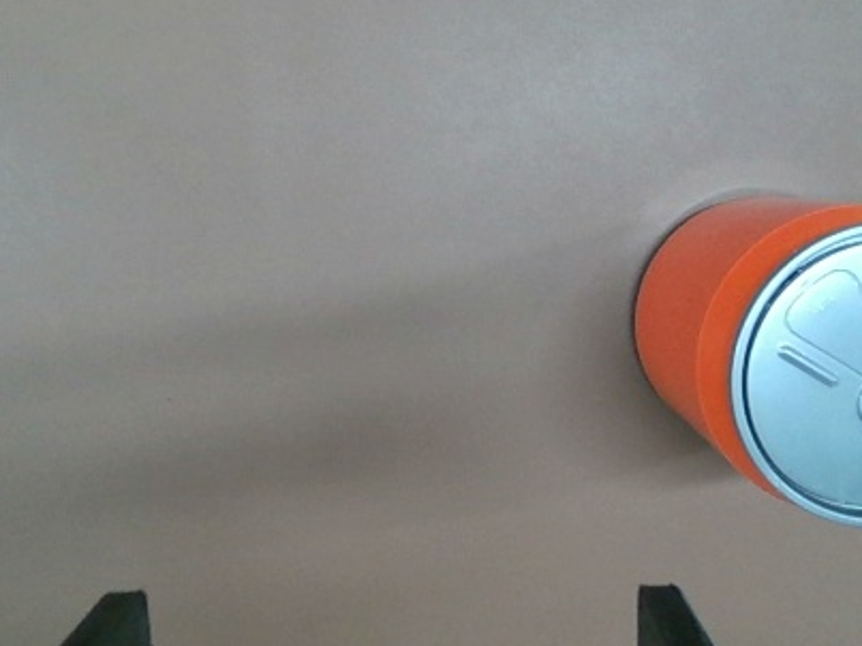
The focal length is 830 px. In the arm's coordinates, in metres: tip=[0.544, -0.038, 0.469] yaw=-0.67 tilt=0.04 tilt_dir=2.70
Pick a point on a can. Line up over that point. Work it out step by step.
Can: pixel (845, 347)
Where the gripper would land: (453, 299)
Gap right in the image: about 0.211 m
Gap up in the image: about -0.002 m
Image right, in the arm's axes = (cos(yaw), sin(yaw)) = (cos(-0.67), sin(-0.67)) = (0.784, -0.621)
Image up, in the arm's axes = (-sin(yaw), cos(yaw)) = (0.621, 0.784)
Move = gap right * image right + gap up * image up = 0.211 * (0.784, -0.621) + (-0.002) * (0.621, 0.784) = (0.164, -0.133) m
New position = tip + move = (0.544, -0.038) + (0.164, -0.133) = (0.708, -0.171) m
Distance to move = sqrt(0.164^2 + (-0.133)^2) = 0.211 m
Lined up already (within 0.02 m)? 0.211 >= 0.02, so no
